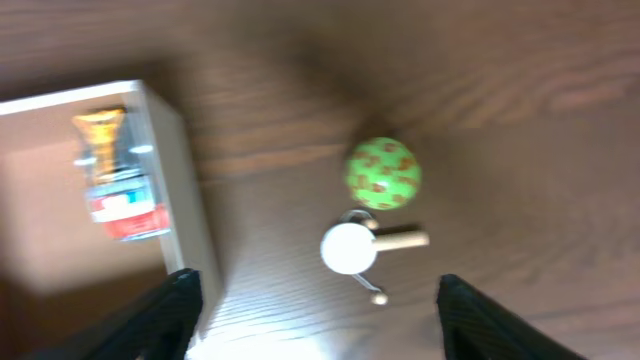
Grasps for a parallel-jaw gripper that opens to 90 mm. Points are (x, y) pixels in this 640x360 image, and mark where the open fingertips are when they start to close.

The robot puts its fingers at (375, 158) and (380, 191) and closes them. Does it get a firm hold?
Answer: No

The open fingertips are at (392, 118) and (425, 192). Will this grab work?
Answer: No

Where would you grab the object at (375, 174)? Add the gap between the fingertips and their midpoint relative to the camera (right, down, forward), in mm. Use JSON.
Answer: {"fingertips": [[367, 130], [388, 219]], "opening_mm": 85, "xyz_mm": [57, -3, 302]}

